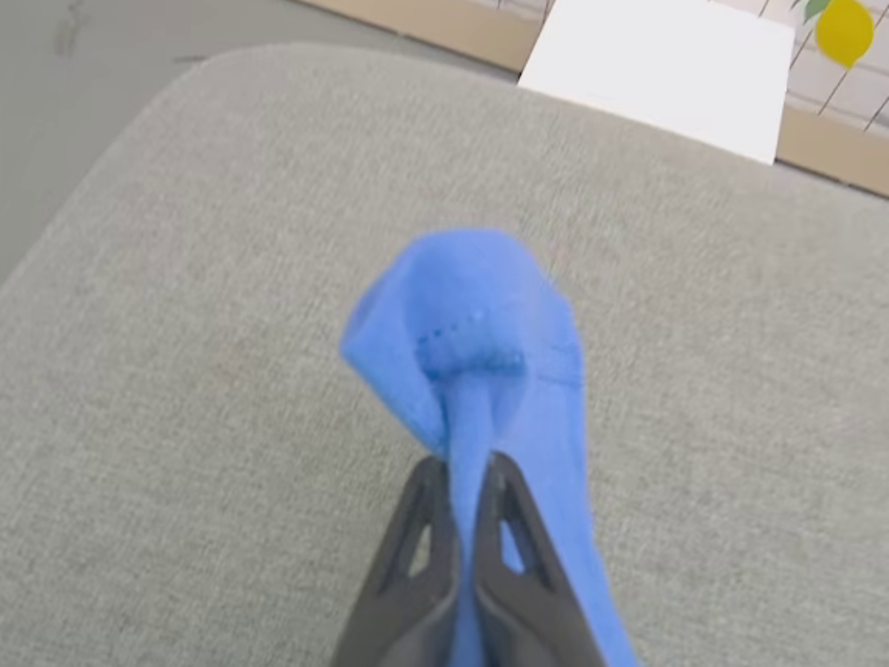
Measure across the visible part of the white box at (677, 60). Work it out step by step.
Real size ≈ 21.9 cm
Endpoints: (546, 19), (786, 95)
Size in the image = sqrt((786 - 546)^2 + (95 - 19)^2) = 252 px
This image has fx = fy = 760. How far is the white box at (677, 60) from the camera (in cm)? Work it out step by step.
Distance = focal length * real size / size in the image = 760 * 21.9 / 252 = 66.0 cm
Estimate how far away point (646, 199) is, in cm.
27.8
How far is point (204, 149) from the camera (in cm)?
28.5
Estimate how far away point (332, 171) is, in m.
0.277
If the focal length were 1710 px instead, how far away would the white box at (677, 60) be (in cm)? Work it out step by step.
Distance = focal length * real size / size in the image = 1710 * 21.9 / 252 = 148.6 cm
